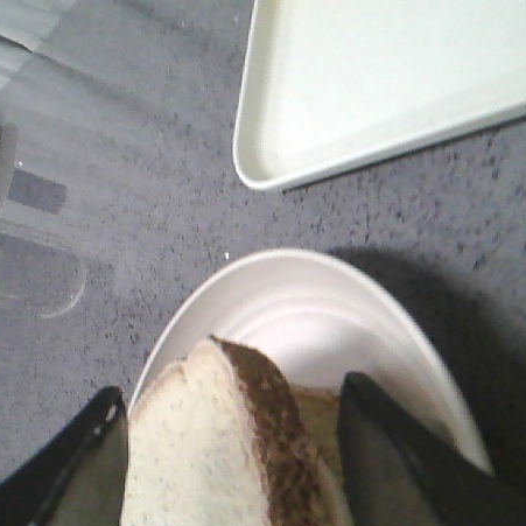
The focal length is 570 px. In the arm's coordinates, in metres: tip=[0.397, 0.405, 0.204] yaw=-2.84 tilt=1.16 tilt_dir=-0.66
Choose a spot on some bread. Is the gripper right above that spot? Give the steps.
Bread: at (225, 483)
Going straight down, the gripper lands at: (483, 463)
Offset right in the picture ≈ -0.042 m
Offset up in the picture ≈ -0.004 m
Picture right, in the arm's axes = (cos(yaw), sin(yaw)) = (cos(-2.84), sin(-2.84)) = (-0.955, -0.297)
Picture up, in the arm's axes = (-sin(yaw), cos(yaw)) = (0.297, -0.955)
Move = offset right × picture right + offset up × picture up = -0.042 × (-0.955, -0.297) + (-0.004) × (0.297, -0.955) = (0.039, 0.016) m
Target = tip + move = (0.397, 0.405) + (0.039, 0.016) = (0.436, 0.421) m
Length of the move = √(0.039² + 0.016²) = 0.042 m
Lined up (within 0.02 m)? 0.042 ≥ 0.02, so no
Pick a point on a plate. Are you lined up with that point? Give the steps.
Plate: at (301, 306)
Going straight down, the gripper lands at: (483, 463)
Offset right in the picture ≈ -0.055 m
Offset up in the picture ≈ 0.065 m
Picture right, in the arm's axes = (cos(yaw), sin(yaw)) = (cos(-2.84), sin(-2.84)) = (-0.955, -0.297)
Picture up, in the arm's axes = (-sin(yaw), cos(yaw)) = (0.297, -0.955)
Move = offset right × picture right + offset up × picture up = -0.055 × (-0.955, -0.297) + 0.065 × (0.297, -0.955) = (0.072, -0.046) m
Target = tip + move = (0.397, 0.405) + (0.072, -0.046) = (0.469, 0.359) m
Length of the move = √(0.072² + (-0.046)²) = 0.085 m
Lined up (within 0.02 m)? 0.085 ≥ 0.02, so no
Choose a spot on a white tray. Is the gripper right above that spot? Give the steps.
White tray: at (355, 82)
Going straight down, the gripper lands at: (483, 463)
Offset right in the picture ≈ -0.019 m
Offset up in the picture ≈ 0.158 m
Picture right, in the arm's axes = (cos(yaw), sin(yaw)) = (cos(-2.84), sin(-2.84)) = (-0.955, -0.297)
Picture up, in the arm's axes = (-sin(yaw), cos(yaw)) = (0.297, -0.955)
Move = offset right × picture right + offset up × picture up = -0.019 × (-0.955, -0.297) + 0.158 × (0.297, -0.955) = (0.065, -0.145) m
Target = tip + move = (0.397, 0.405) + (0.065, -0.145) = (0.462, 0.260) m
Length of the move = √(0.065² + (-0.145)²) = 0.159 m
Lined up (within 0.02 m)? 0.159 ≥ 0.02, so no
